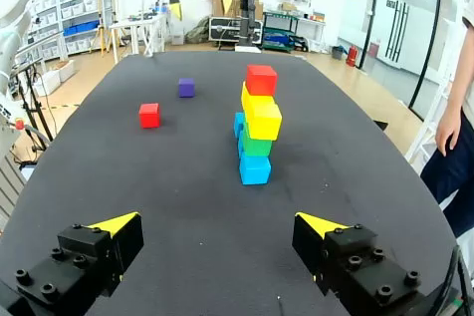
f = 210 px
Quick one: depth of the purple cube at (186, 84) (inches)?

The purple cube at (186, 84) sits about 16.0 inches away.

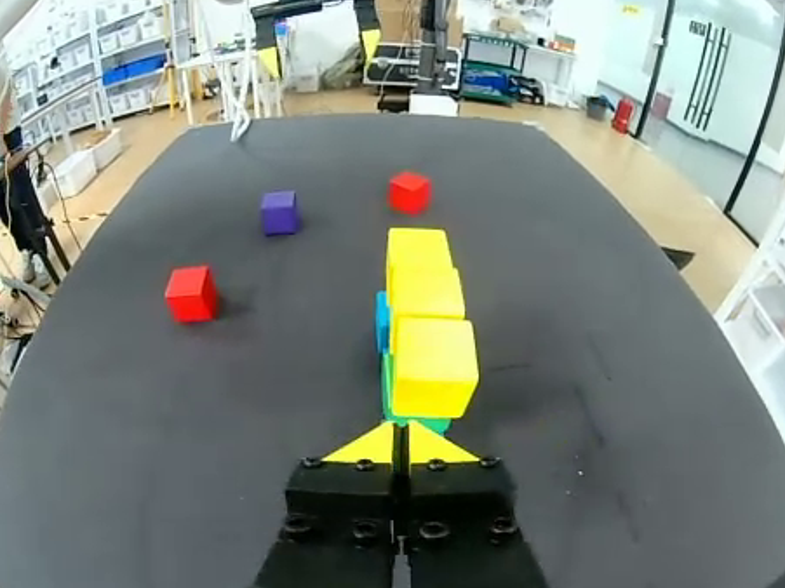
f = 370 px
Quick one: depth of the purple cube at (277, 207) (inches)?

The purple cube at (277, 207) sits about 12.1 inches away.

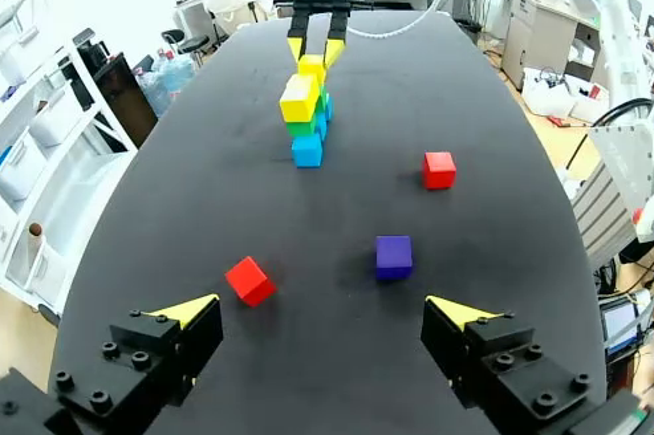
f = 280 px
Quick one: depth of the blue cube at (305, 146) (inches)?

The blue cube at (305, 146) sits about 12.8 inches away.

